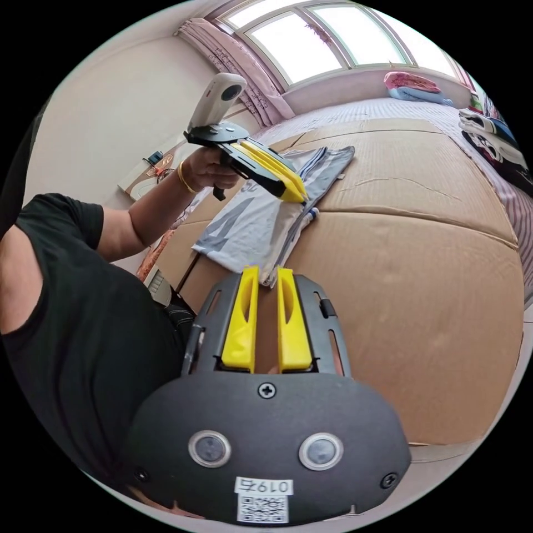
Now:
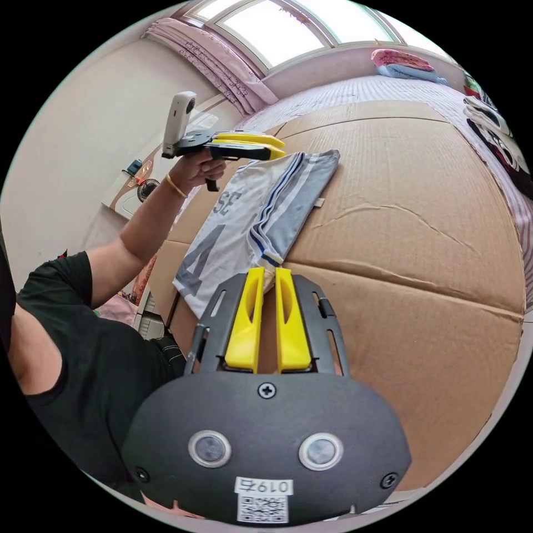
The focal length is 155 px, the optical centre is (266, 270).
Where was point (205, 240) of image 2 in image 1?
[231, 211]
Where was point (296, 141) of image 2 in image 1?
[315, 145]
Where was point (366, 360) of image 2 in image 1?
[401, 264]
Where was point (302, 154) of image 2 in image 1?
[325, 148]
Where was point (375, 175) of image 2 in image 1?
[383, 162]
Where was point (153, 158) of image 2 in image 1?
[174, 153]
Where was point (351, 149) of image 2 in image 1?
[363, 149]
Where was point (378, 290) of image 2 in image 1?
[396, 219]
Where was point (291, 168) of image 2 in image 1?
[316, 157]
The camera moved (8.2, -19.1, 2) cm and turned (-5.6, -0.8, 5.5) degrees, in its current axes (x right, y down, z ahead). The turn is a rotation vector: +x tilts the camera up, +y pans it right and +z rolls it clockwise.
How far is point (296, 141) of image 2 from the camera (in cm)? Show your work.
In image 1: (315, 145)
Lens distortion: too large to triangulate
Estimated depth ≈ 61.1 cm
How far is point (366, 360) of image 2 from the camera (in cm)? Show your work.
In image 1: (401, 264)
Lens distortion: too large to triangulate
Estimated depth ≈ 18.5 cm
